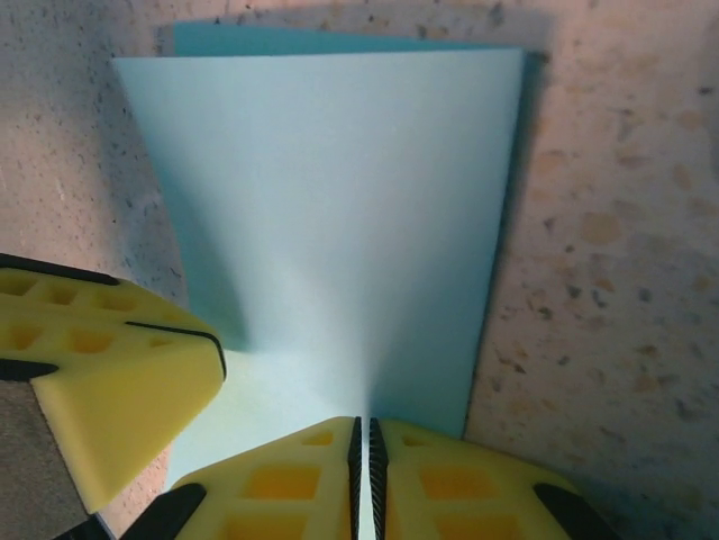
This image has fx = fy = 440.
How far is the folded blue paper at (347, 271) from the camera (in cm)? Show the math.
Physical span ≈ 7.1 cm
Edge pixels: (319, 54), (366, 415)
Apparent span = sqrt((366 - 319)^2 + (415 - 54)^2) = 364 px
Depth = focal length * physical span / apparent span = 440 * 7.1 / 364 = 8.6 cm
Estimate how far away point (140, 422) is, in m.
0.10
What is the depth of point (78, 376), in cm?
8.3
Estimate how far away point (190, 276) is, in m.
0.13
